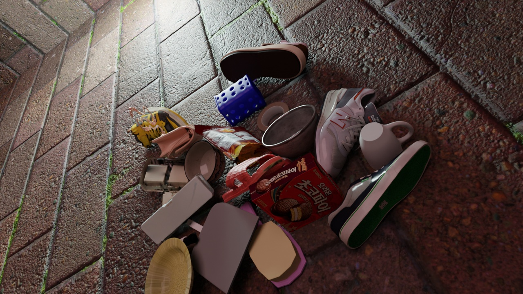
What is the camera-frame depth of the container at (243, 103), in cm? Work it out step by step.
Opposite edges: (221, 114), (258, 88)
Real span across the line of sight ≈ 12.6 cm
Span in the image = √((258 − 221)² + (114 − 88)²) = 45 px
Focal length ≈ 370 px
Depth = focal length × real span / span in the image = 370 × 12.6 / 45 = 103.6 cm
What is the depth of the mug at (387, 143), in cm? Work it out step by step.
Opposite edges: (360, 133), (413, 133)
Real span across the line of sight ≈ 10.4 cm
Span in the image = 413 − 360 = 53 px
Depth = focal length × real span / span in the image = 370 × 10.4 / 53 = 72.6 cm
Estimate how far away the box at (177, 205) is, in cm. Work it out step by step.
Opposite edges: (148, 236), (207, 182)
Real span across the line of sight ≈ 19.8 cm
Span in the image = √((207 − 148)² + (236 − 182)²) = 80 px
Depth = focal length × real span / span in the image = 370 × 19.8 / 80 = 91.6 cm
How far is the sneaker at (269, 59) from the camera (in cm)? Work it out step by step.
Opposite edges: (219, 64), (307, 58)
Real span across the line of sight ≈ 26.0 cm
Span in the image = √((307 − 219)² + (64 − 58)²) = 88 px
Depth = focal length × real span / span in the image = 370 × 26.0 / 88 = 109.3 cm
